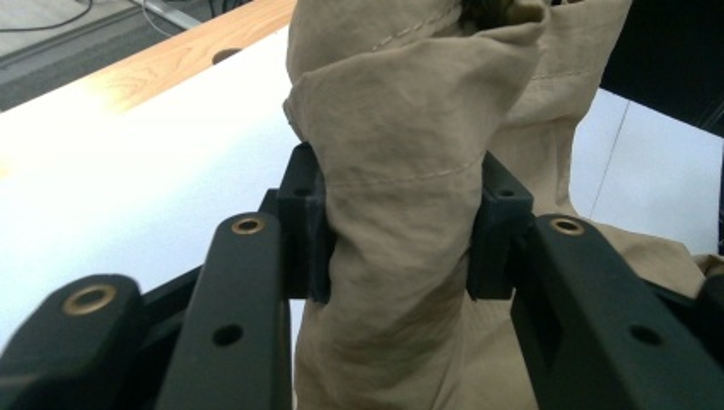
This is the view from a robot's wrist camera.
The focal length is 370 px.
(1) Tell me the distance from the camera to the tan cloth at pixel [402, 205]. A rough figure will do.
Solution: I'd estimate 80 mm.
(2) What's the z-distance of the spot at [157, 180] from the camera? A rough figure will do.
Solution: The depth is 291 mm.
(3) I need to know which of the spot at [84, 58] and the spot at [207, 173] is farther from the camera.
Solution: The spot at [84, 58].
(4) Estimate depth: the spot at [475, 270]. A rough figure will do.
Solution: Roughly 89 mm from the viewpoint.
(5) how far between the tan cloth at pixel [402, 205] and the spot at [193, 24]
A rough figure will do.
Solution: I'd say 1787 mm.
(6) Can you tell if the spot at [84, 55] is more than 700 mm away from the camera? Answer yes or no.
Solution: yes
